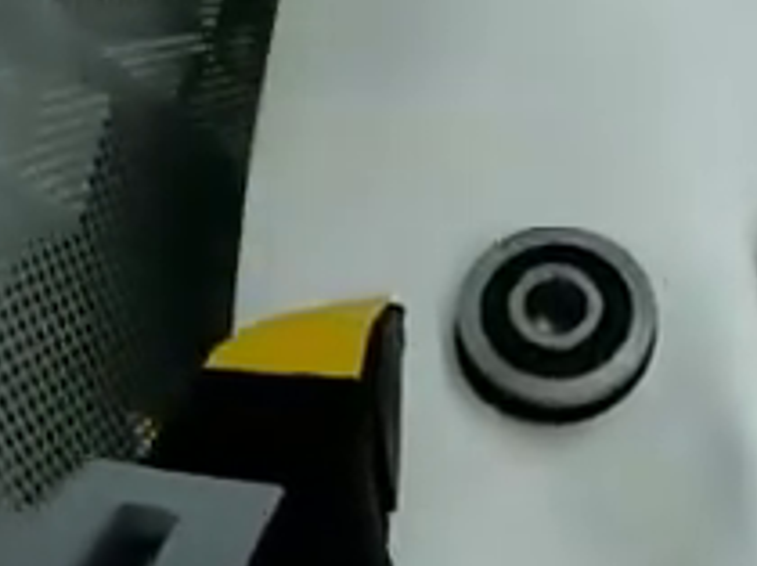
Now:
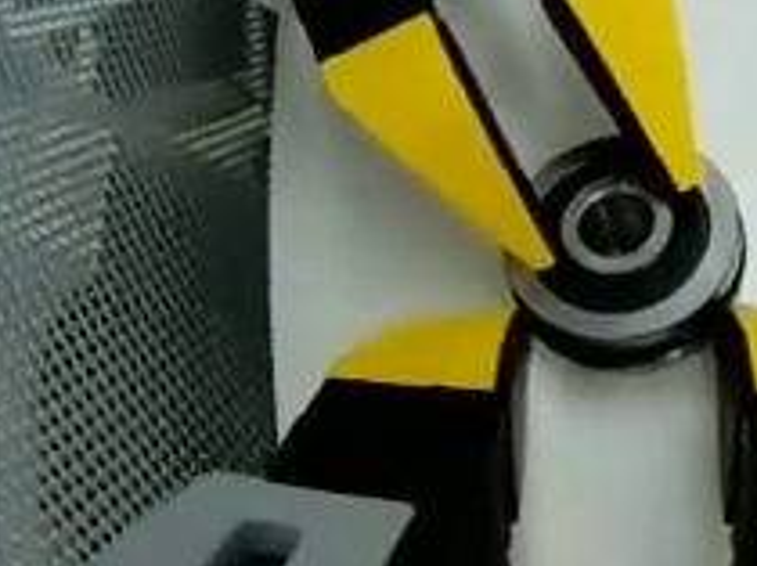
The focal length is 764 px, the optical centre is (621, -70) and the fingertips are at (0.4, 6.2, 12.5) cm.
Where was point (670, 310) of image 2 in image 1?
[587, 385]
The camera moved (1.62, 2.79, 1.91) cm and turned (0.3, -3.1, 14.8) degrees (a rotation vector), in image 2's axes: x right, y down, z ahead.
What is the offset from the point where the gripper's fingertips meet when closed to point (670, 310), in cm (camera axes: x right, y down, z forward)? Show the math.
In image 1: (587, 385)
Lens distortion: too large to triangulate
Depth ≈ 11.2 cm
Right of the camera ≈ 0.8 cm
Down from the camera ≈ 6.1 cm
Offset = (right, down, depth) − fingertips = (0.8, 6.1, 11.2) − (0.4, 6.2, 12.5) = (0.4, -0.1, -1.3) cm
Would the fingertips close on that exact spot? yes
